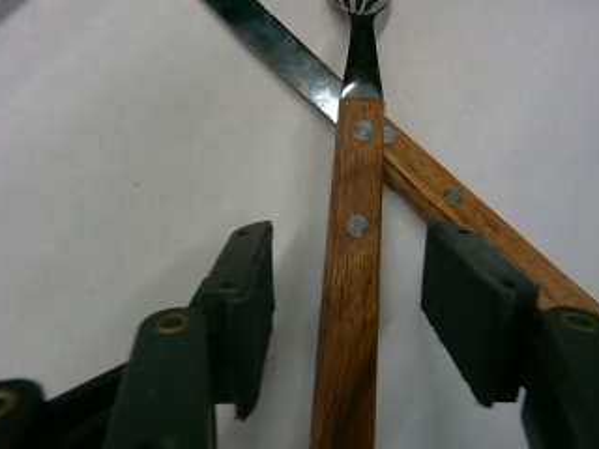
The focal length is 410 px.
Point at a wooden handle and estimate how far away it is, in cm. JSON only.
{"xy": [345, 386], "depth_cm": 9.9}
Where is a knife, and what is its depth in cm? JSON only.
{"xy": [444, 201], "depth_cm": 11.7}
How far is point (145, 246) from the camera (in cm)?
11.7
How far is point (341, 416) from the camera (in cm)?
9.8
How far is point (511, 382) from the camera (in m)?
0.072
